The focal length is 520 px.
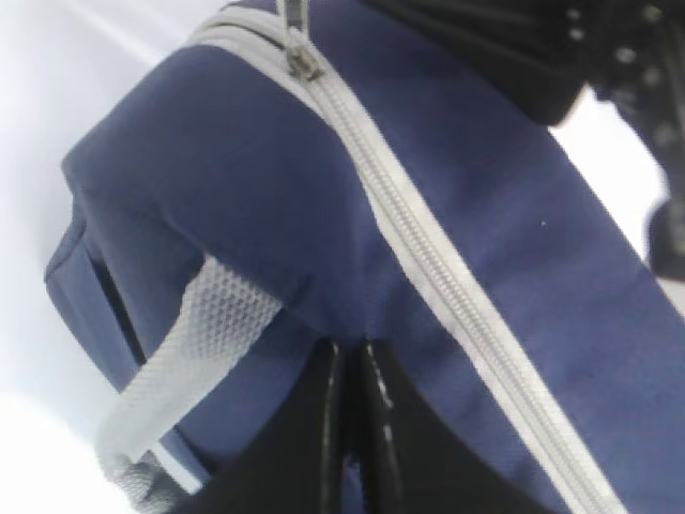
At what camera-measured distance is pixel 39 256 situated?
29.4cm

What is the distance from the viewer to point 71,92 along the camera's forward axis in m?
0.31

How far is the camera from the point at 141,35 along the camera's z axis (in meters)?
0.34

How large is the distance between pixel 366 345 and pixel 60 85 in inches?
11.24

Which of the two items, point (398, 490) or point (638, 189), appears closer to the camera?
point (398, 490)

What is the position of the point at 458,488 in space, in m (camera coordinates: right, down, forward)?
(0.014, 0.031, 0.066)

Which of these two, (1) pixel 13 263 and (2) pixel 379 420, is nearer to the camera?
(2) pixel 379 420

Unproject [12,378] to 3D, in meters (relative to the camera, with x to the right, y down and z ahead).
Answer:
(-0.175, 0.074, 0.282)

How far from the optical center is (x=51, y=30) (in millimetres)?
313

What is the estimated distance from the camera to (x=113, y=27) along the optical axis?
1.078 ft

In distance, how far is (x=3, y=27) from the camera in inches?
11.89

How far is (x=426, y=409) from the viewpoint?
87 millimetres

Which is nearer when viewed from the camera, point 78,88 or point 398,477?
point 398,477

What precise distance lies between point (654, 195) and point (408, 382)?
0.56 metres

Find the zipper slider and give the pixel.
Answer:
(302, 64)

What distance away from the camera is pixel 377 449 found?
0.260ft

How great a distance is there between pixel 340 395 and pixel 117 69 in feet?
0.98

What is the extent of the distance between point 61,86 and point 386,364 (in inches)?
11.61
